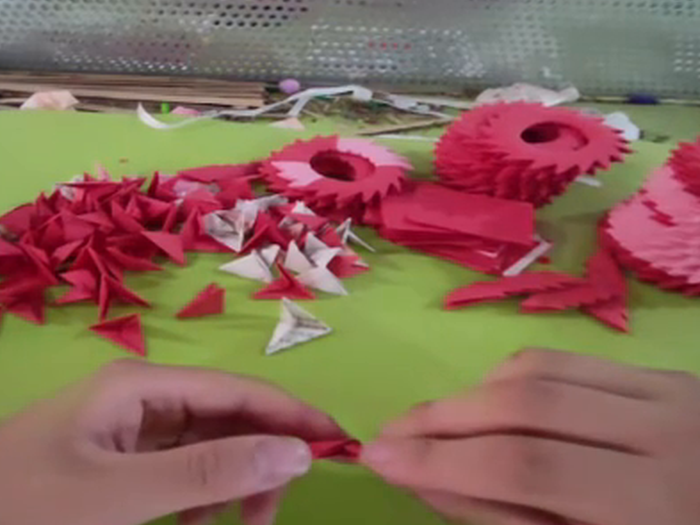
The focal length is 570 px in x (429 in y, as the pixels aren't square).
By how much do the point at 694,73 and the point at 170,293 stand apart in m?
0.710

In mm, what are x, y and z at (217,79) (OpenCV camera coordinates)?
(-129, -235, 518)

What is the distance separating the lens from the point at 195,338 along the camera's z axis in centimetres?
28.4

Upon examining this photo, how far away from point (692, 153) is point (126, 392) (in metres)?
0.329

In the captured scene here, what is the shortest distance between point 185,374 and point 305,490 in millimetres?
63

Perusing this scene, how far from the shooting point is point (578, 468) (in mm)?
148

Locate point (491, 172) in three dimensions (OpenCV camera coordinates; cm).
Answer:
(8.9, -7.9, 38.2)

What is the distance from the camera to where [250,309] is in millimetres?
302

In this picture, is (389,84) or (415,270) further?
(389,84)

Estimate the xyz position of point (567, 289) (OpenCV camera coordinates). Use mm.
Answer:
(118, 19, 340)

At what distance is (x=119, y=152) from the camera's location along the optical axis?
0.402 metres

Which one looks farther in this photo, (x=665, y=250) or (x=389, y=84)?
(x=389, y=84)

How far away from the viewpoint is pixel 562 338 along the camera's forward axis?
1.061 ft

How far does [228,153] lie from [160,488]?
332mm

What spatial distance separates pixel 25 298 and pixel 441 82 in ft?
1.605

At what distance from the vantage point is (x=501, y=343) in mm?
313

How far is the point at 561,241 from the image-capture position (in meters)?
0.397

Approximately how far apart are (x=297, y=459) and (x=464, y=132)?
30.7cm

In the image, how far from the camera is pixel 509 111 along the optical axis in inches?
15.72

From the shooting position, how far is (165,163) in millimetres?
401
